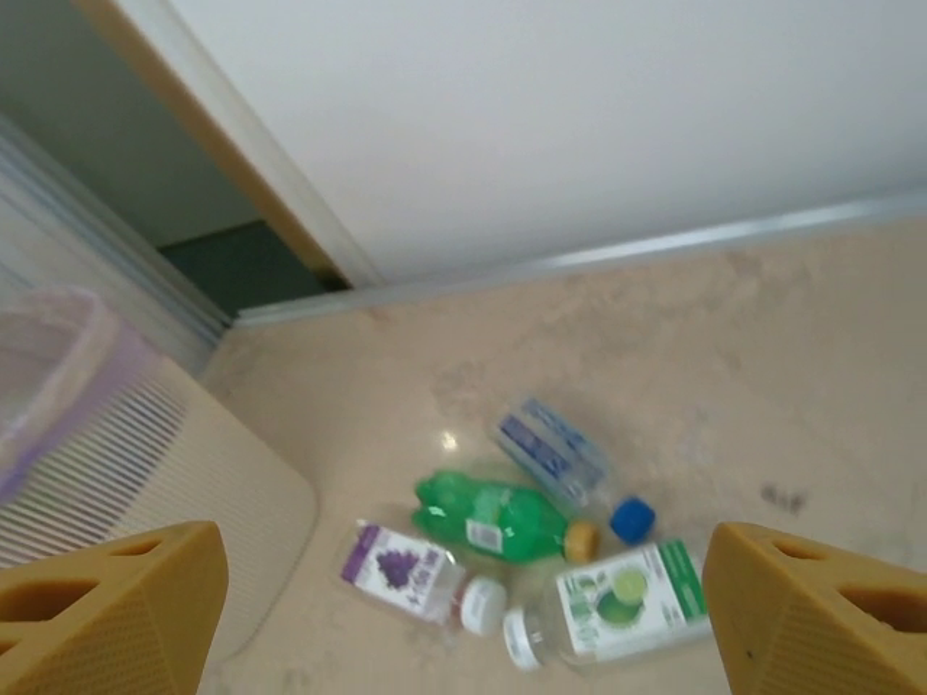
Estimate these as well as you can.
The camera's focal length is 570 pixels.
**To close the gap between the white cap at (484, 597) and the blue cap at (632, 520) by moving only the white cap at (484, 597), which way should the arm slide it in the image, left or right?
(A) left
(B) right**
B

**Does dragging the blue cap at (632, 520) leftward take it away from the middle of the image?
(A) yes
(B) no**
B

